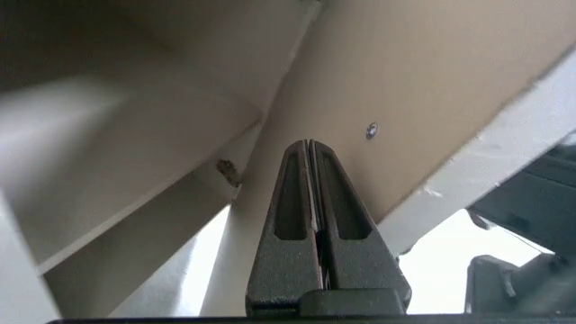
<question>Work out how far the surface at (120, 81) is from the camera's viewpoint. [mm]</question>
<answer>Roughly 442 millimetres.</answer>
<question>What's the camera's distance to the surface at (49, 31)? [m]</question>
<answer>Depth: 0.457 metres.</answer>
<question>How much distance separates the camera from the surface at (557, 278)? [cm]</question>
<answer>34.4 centimetres from the camera.</answer>
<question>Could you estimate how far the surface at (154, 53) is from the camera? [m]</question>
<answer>Depth: 0.520 metres.</answer>
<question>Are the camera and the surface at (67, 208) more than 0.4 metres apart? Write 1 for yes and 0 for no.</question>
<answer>0</answer>
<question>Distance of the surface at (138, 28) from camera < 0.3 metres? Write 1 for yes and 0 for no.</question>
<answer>0</answer>
